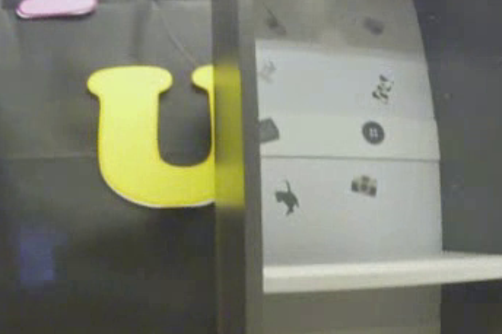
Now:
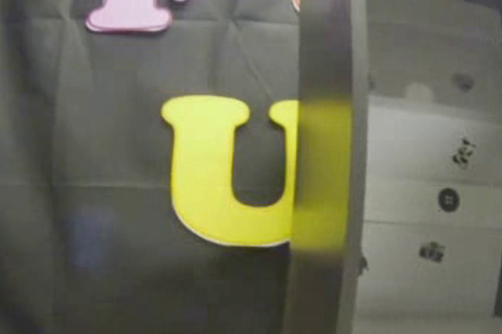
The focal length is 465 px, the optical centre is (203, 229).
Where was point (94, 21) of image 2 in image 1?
[24, 9]
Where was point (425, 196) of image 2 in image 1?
[349, 130]
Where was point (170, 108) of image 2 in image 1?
[95, 80]
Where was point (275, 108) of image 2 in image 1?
[197, 73]
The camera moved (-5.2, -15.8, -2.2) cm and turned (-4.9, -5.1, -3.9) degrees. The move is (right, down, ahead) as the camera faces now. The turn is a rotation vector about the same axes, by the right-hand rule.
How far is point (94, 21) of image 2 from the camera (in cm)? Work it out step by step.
Same point in image 1: (24, 9)
Lens distortion: too large to triangulate
Estimated depth ≈ 89.3 cm
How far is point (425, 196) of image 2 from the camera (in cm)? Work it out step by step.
Same point in image 1: (349, 130)
Lens distortion: too large to triangulate
Estimated depth ≈ 69.5 cm
